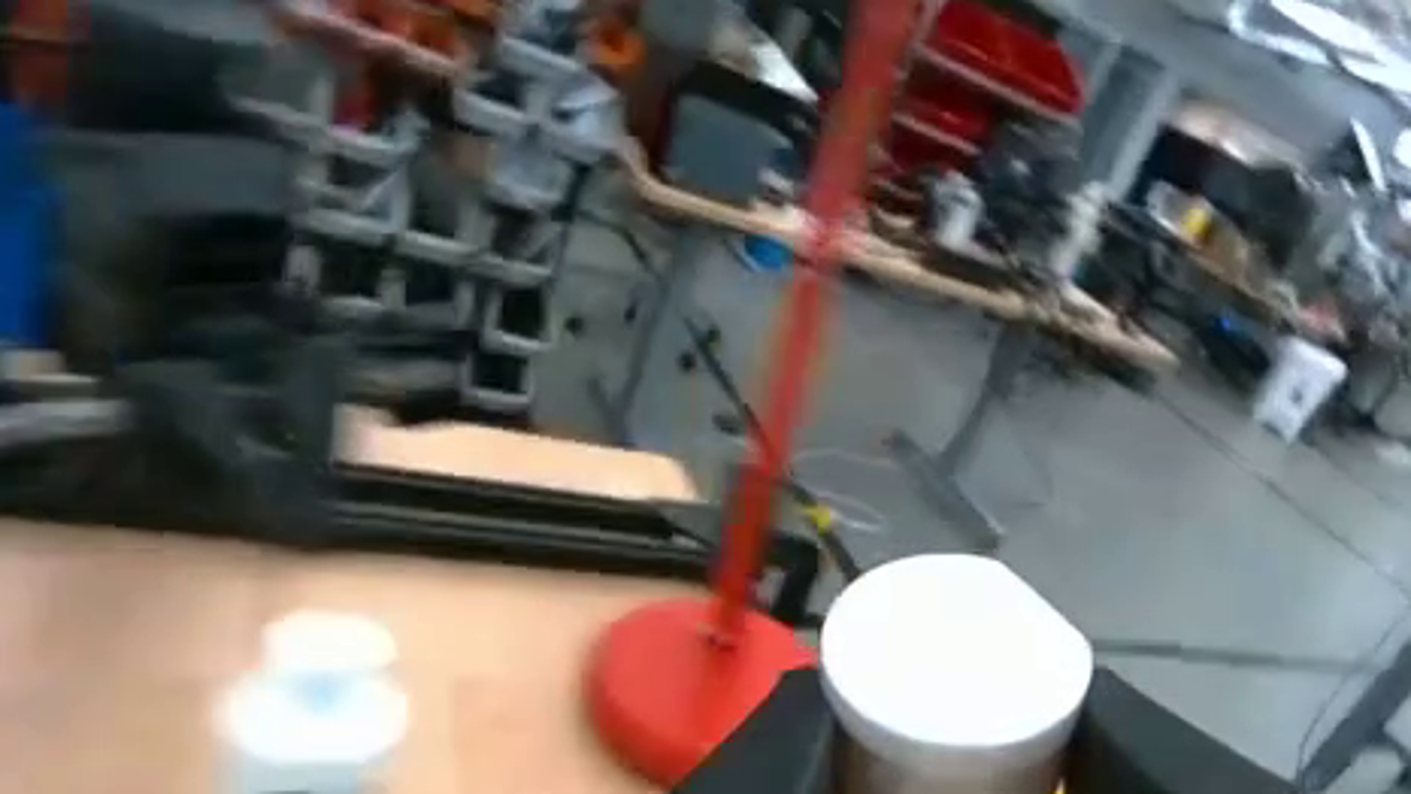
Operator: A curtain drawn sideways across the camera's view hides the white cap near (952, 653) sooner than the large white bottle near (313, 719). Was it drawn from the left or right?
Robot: Right
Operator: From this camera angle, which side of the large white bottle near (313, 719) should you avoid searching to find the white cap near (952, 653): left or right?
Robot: Left
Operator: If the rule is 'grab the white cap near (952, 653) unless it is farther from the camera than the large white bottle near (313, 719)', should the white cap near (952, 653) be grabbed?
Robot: Yes
